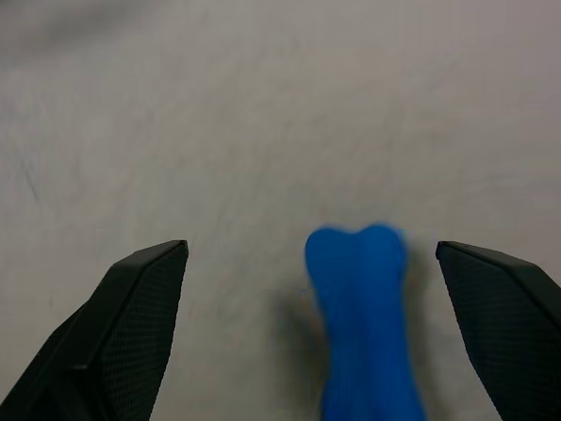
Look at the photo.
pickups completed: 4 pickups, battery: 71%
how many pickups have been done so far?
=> 4 pickups have been completed so far.
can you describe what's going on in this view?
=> a pale, slightly mottled surface fills most of the view, with a dark gripper finger at each side. between them, near the bottom, is a smooth blue object with a two-lobed, bone-like end, and the rest of it runs out of the frame. the picture is a bit blurry and dim, and nothing is being held.
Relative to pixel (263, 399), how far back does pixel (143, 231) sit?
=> Pixel (143, 231) is farther by 4.4 centimeters.
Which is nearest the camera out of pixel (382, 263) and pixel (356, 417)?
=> Pixel (356, 417) is closer to the camera.
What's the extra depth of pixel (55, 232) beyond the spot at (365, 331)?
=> Estimated 6.1 centimeters.
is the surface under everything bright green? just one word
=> greyish
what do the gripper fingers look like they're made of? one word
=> plastic
